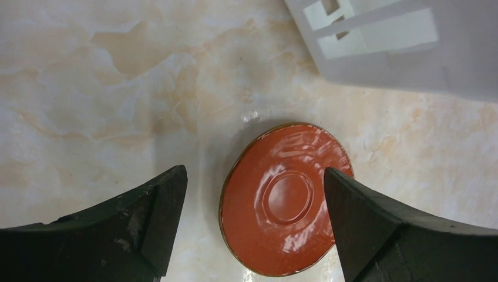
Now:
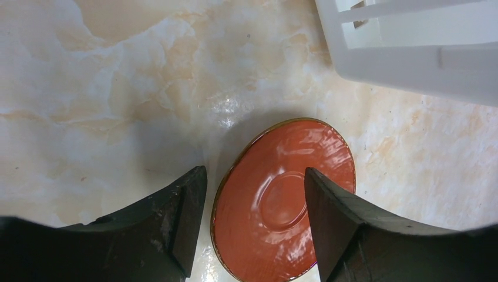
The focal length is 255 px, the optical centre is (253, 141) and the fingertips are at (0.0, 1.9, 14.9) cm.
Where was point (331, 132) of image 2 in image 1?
[323, 134]
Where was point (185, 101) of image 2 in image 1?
[192, 117]
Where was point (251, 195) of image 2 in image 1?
[253, 193]
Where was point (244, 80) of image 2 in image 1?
[240, 95]
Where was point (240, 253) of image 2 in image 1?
[248, 245]
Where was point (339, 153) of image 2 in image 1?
[333, 153]
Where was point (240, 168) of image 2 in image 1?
[240, 170]
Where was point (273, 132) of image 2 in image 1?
[267, 136]
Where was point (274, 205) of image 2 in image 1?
[277, 202]
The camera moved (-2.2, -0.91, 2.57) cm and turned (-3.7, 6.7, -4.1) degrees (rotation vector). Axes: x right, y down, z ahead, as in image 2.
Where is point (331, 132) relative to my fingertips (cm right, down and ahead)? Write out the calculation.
Match in image 1: (323, 134)
Lens distortion: small
Without the rotation = (323, 134) rotated by (3.7, -6.7, 4.1) degrees = (293, 122)
Parallax in x = 293 - 331 = -38 px
Pixels from centre = 293 - 253 = 40 px
Depth = (focal length * move right - pixels from centre * move ahead) / parallax = (255 * (-2.2) - 40 * 2.57) / (-38) = (-561 - 102.8) / (-38) = -663.8 / (-38) = 17.5 cm
Right of the camera = (x - centre x) * depth / focal length = (331 - 253) * 17.5 / 255 = 5.4 cm
Down from the camera = (y - centre y) * depth / focal length = (132 - 141) * 17.5 / 255 = -0.6 cm
Offset = (right, down, depth) - fingertips = (5.4, -0.6, 17.5) - (0.0, 1.9, 14.9) = (5.4, -2.5, 2.6) cm
Is that point where the fingertips would close? no
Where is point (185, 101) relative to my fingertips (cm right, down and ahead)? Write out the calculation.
Match in image 1: (192, 117)
Lens distortion: small
Without the rotation = (192, 117) rotated by (3.7, -6.7, 4.1) degrees = (161, 93)
Parallax in x = 161 - 185 = -24 px
Pixels from centre = 161 - 253 = -92 px
Depth = (focal length * move right - pixels from centre * move ahead) / parallax = (255 * (-2.2) - (-92) * 2.57) / (-24) = (-561 - (-236.44)) / (-24) = -324.56 / (-24) = 13.5 cm
Right of the camera = (x - centre x) * depth / focal length = (185 - 253) * 13.5 / 255 = -3.6 cm
Down from the camera = (y - centre y) * depth / focal length = (101 - 141) * 13.5 / 255 = -2.1 cm
Offset = (right, down, depth) - fingertips = (-3.6, -2.1, 13.5) - (0.0, 1.9, 14.9) = (-3.6, -4.0, -1.4) cm
Is that point where the fingertips would close? no
